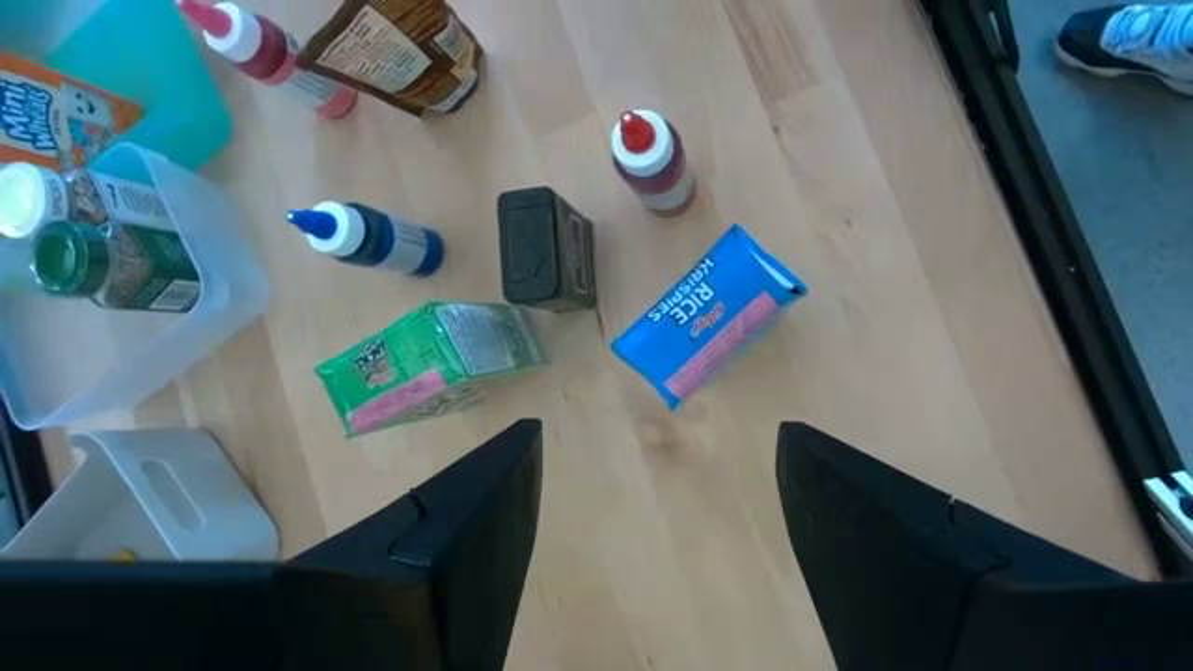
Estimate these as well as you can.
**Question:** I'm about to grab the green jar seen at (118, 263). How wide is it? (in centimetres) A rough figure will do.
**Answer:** Just about 5cm.

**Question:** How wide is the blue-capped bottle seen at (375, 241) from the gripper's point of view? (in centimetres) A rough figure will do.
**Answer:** Probably around 3cm.

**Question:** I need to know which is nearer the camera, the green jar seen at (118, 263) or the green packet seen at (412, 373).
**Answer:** the green packet

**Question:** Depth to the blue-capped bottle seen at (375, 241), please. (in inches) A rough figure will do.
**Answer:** Estimated at 13in.

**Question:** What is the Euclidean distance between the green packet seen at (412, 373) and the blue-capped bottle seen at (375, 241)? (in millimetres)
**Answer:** Around 104mm, point to point.

